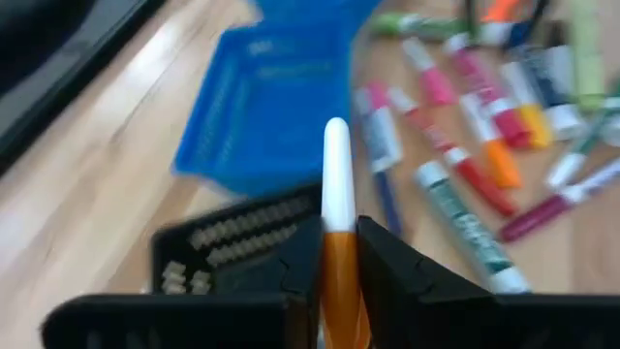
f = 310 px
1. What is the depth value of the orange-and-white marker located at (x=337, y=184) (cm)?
10.9 centimeters
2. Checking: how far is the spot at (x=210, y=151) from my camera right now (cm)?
24.2 centimeters
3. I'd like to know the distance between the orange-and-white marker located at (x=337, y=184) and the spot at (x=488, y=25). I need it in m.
0.270 meters
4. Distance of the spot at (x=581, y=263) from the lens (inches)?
7.2 inches
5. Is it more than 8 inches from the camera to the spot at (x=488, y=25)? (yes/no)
Yes
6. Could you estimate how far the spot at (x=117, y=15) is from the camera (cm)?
43.1 centimeters
